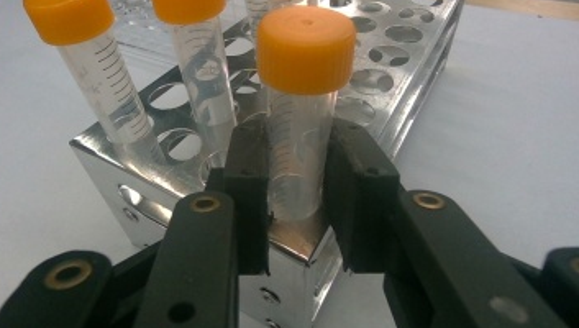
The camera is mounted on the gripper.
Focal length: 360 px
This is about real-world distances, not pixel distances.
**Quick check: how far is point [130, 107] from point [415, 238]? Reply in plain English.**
Looks like 0.099 m.

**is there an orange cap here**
yes

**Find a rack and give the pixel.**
[405, 46]

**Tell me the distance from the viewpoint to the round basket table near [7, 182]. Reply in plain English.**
I don't see the round basket table anywhere in the frame.

